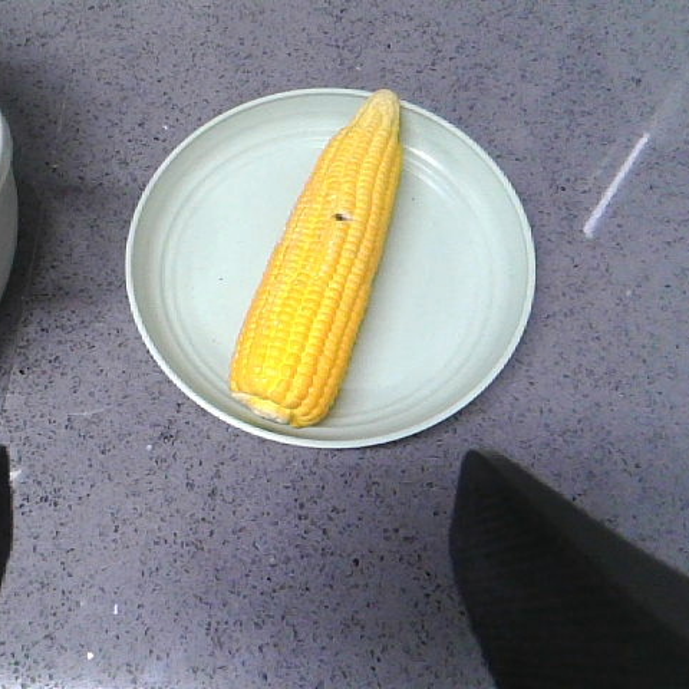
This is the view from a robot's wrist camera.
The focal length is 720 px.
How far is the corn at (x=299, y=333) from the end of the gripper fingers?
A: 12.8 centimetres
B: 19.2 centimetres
B
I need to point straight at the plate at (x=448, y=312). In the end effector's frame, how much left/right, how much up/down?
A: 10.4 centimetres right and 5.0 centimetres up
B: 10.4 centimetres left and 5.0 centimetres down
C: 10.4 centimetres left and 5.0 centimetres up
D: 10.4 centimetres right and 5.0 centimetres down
D
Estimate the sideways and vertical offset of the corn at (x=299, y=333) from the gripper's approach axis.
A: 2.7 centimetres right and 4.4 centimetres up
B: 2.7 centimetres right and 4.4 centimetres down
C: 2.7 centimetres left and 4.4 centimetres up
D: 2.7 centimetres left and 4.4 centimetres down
B
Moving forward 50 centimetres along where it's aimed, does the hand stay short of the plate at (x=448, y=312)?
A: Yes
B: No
B
